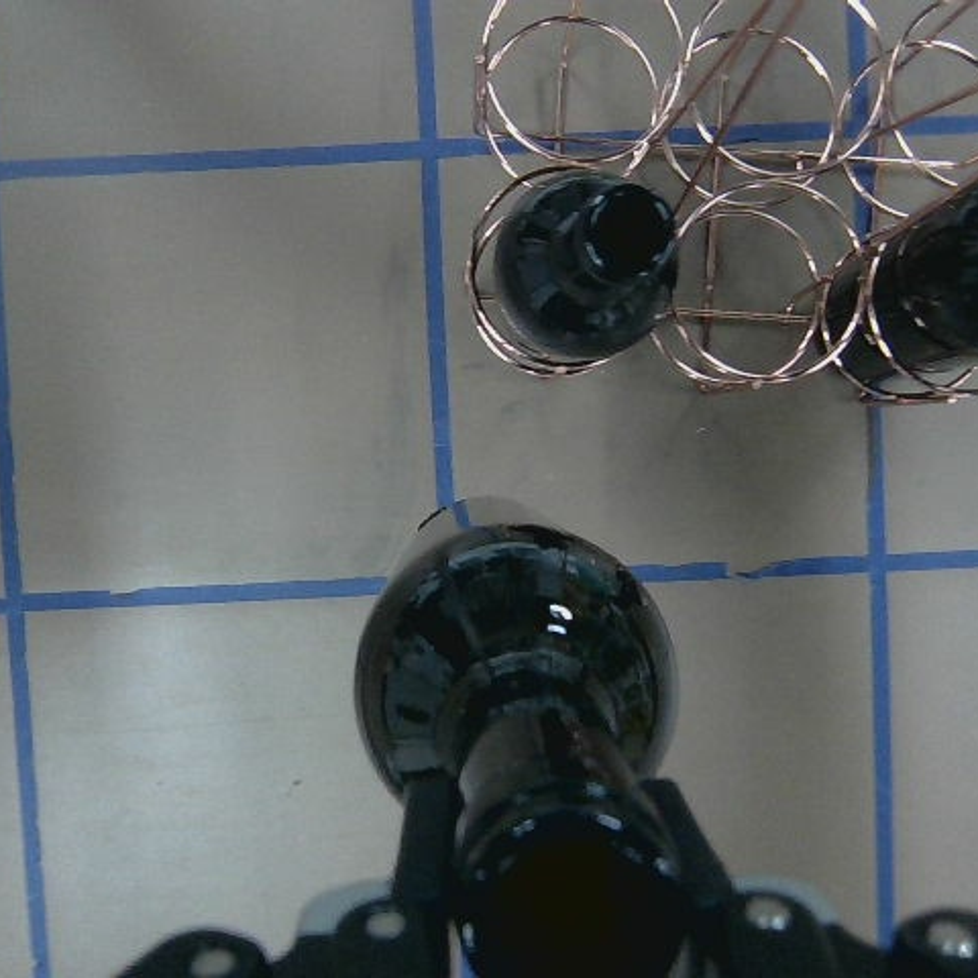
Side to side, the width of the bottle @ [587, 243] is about 6.7 centimeters.
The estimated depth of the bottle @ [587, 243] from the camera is 26.8 centimeters.
